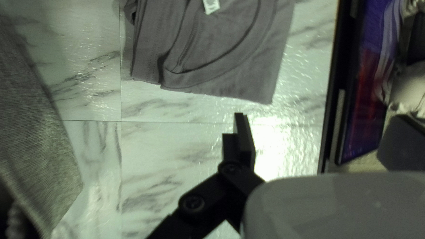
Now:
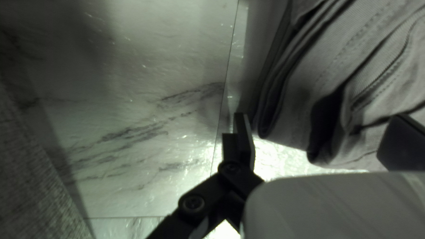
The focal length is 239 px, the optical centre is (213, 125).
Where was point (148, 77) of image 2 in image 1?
[82, 51]
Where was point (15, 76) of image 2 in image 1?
[26, 54]
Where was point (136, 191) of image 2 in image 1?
[83, 106]
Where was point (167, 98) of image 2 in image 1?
[92, 60]
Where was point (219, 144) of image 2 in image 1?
[122, 82]
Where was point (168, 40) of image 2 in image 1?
[89, 33]
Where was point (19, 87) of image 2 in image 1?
[28, 58]
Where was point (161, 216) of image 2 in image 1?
[98, 120]
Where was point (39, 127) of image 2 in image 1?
[37, 75]
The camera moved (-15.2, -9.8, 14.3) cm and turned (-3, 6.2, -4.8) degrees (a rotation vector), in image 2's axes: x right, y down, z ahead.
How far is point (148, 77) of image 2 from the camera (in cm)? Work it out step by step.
Match in image 1: (82, 51)
Lens distortion: small
With the camera's turn undone = (82, 51) rotated by (3, -6.2, 4.8) degrees = (51, 18)
Shift in x = 51 - 148 = -97 px
Pixels from centre = 51 - 213 = -162 px
Depth = (focal length × move right - pixels from centre × move ahead) / shift = (239 × (-15.2) - (-162) × 14.3) / (-97) = (-3632.8 - (-2316.6)) / (-97) = -1316.2 / (-97) = 13.6 cm
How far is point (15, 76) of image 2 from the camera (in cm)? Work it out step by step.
Match in image 1: (26, 54)
Lens distortion: small
With the camera's turn undone = (26, 54) rotated by (3, -6.2, 4.8) degrees = (-16, 14)
Shift in y = 14 - 76 = -62 px
Pixels from centre = 14 - 125 = -111 px
Depth = (focal length × move down - pixels from centre × move ahead) / shift = (239 × (-9.8) - (-111) × 14.3) / (-62) = (-2342.2 - (-1587.3)) / (-62) = -754.9 / (-62) = 12.2 cm
